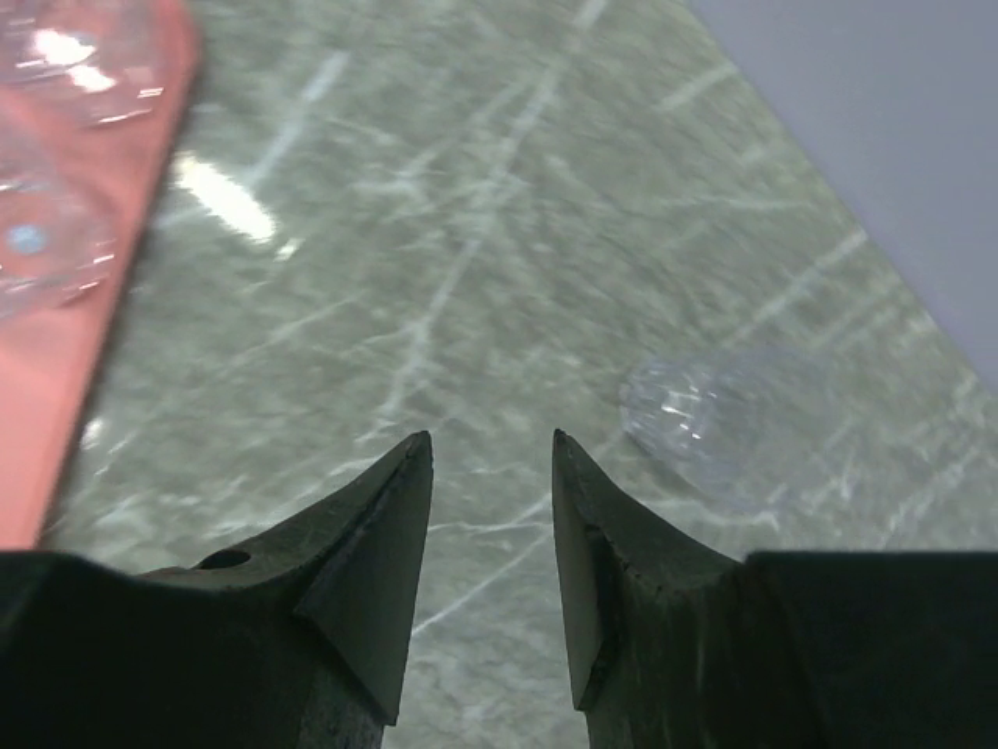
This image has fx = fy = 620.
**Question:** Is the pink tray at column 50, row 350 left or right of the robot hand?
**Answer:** In the photo, the pink tray at column 50, row 350 is found to the left of the gripper.

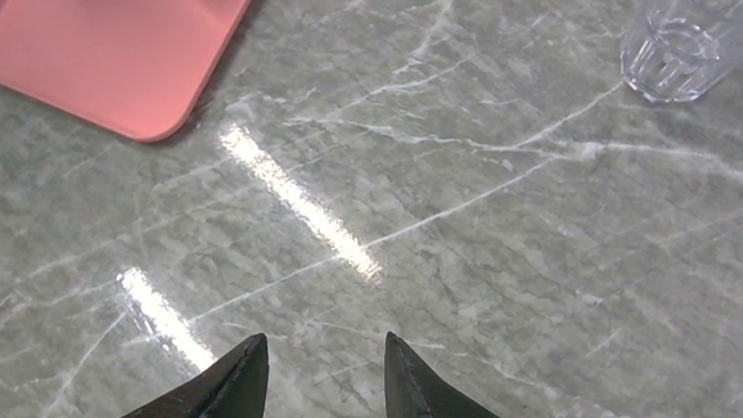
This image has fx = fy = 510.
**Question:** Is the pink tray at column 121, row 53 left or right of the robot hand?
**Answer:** In the photo, the pink tray at column 121, row 53 is found to the left of the gripper.

